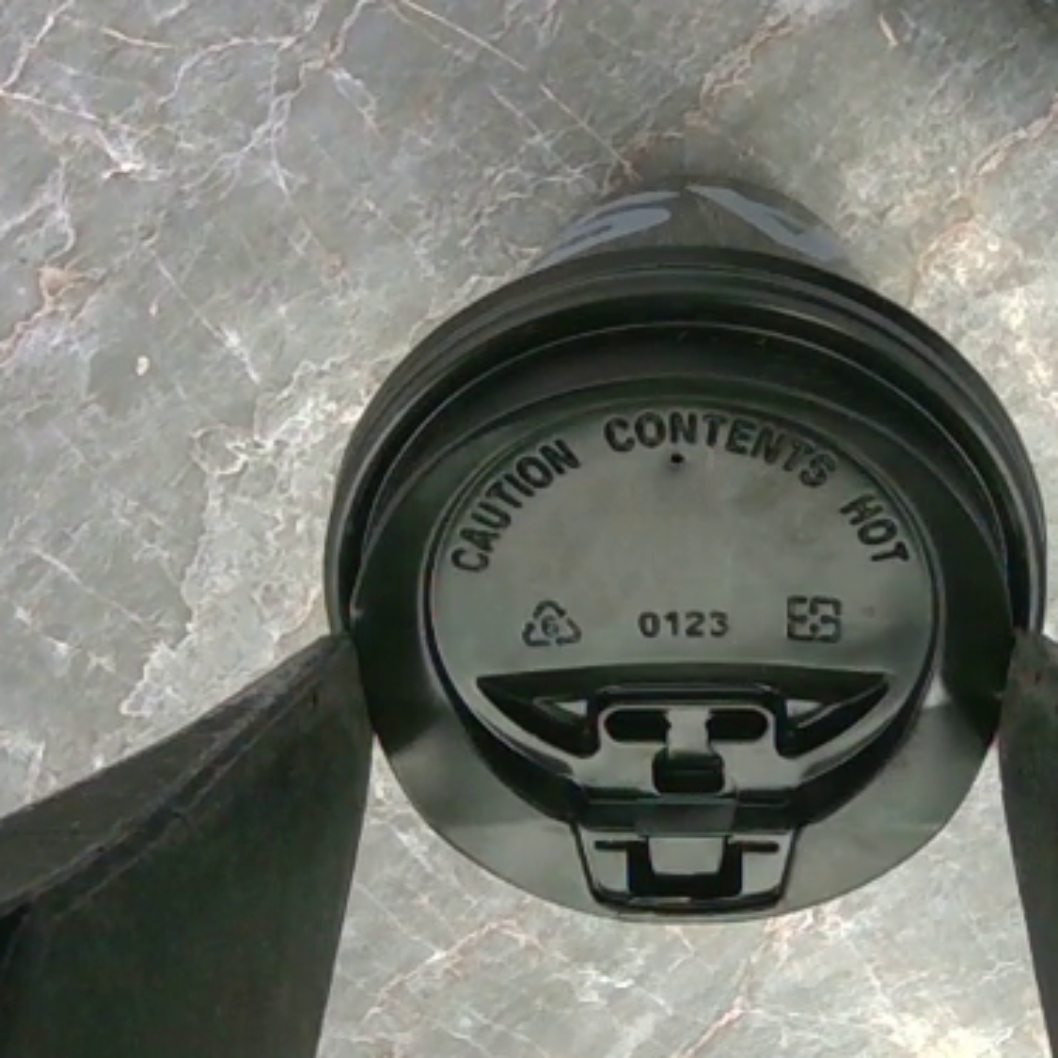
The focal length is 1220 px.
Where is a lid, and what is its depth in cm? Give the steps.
Position in the image: (692, 551)
Endpoints: (328, 582), (1036, 582)
Span in the image = 1036 - 328 = 708 px
Physical span ~ 7.9 cm
Distance from the camera = focal length * physical span / span in the image = 1220 * 7.9 / 708 = 13.6 cm
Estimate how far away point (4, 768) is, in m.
0.269
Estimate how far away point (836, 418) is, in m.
0.124
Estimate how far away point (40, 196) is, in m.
0.231
